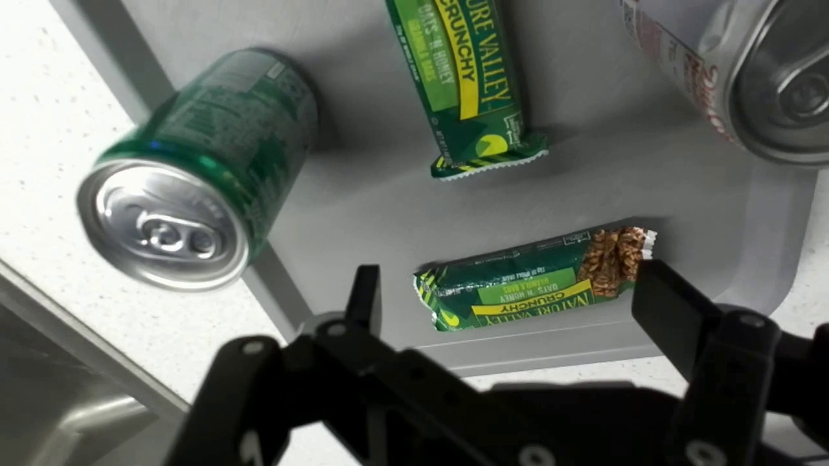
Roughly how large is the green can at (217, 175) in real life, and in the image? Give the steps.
Physical size: about 10.7 cm
Edges: (111, 263), (314, 97)
Apparent size = sqrt((314 - 111)^2 + (263 - 97)^2) = 262 px
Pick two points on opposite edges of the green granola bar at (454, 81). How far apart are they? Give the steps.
Physical size: about 4.0 cm
Edges: (418, 91), (512, 66)
Apparent size = sqrt((512 - 418)^2 + (91 - 66)^2) = 97 px
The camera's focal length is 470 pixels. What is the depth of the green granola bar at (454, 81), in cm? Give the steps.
Depth = focal length * physical size / apparent size = 470 * 4.0 / 97 = 19.4 cm
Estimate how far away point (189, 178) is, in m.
0.141
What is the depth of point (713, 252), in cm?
26.6
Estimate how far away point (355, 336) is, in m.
0.110
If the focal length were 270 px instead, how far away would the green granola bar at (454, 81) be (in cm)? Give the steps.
Depth = focal length * physical size / apparent size = 270 * 4.0 / 97 = 11.1 cm
